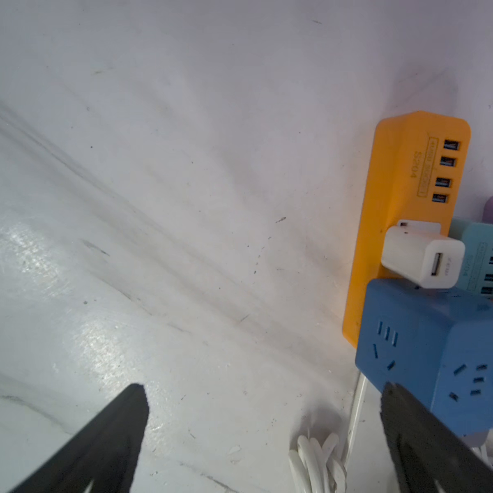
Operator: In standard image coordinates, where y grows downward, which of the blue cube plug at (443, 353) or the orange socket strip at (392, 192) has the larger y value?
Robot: The blue cube plug.
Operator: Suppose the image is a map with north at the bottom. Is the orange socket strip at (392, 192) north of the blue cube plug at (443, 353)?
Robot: No.
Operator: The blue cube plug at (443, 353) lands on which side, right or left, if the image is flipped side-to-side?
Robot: Left.
